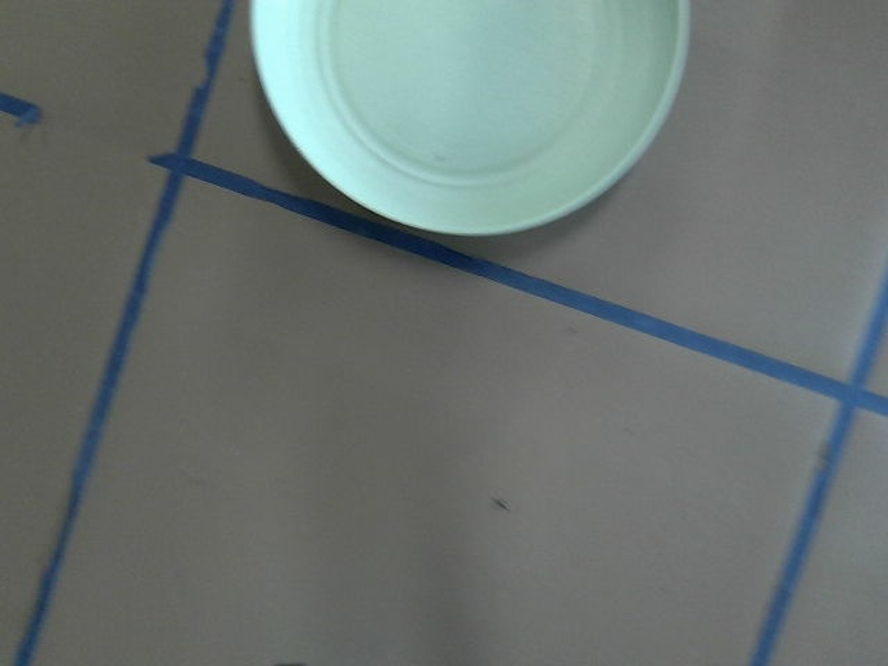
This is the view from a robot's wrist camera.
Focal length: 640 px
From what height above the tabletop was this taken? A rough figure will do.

365 mm.

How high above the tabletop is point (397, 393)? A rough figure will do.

0 mm.

